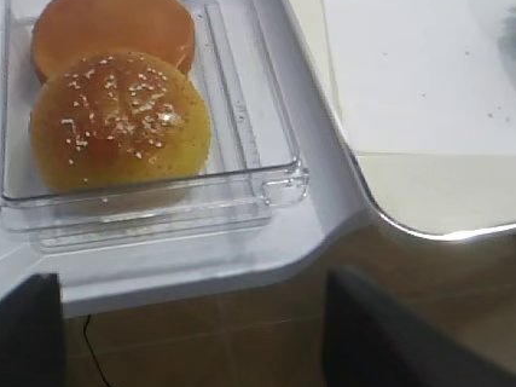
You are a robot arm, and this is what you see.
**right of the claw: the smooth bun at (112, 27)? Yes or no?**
No.

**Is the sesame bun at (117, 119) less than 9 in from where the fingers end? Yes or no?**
Yes.

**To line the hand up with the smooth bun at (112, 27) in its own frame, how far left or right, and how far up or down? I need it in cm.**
Left 4.1 cm and up 3.7 cm.

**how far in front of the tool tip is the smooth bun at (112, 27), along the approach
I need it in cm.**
Roughly 25.6 cm.

